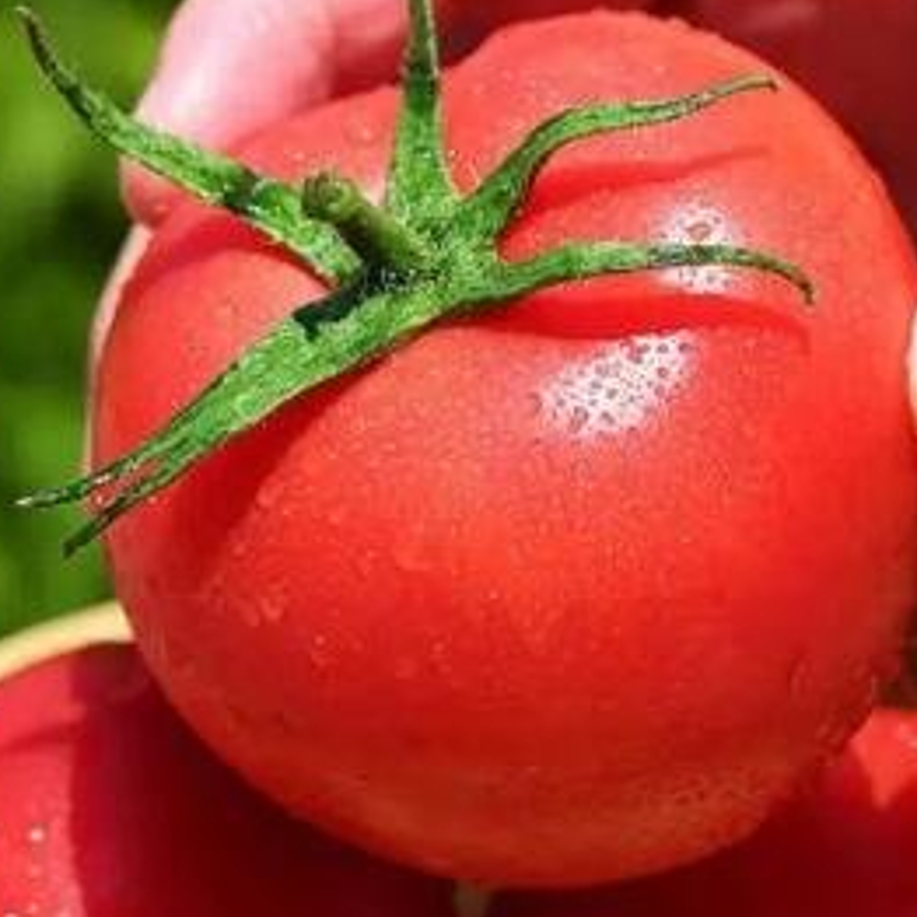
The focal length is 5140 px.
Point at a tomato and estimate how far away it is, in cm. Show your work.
Position in the image: (547, 484)
Endpoints: (260, 785), (855, 155)
Size in the image = √((855 - 260)² + (785 - 155)²) = 867 px
Actual size ≈ 7.8 cm
Depth = focal length · actual size / size in the image = 5140 · 7.8 / 867 = 46.2 cm
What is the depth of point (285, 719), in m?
0.47
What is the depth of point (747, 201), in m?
0.47
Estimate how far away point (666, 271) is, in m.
0.46
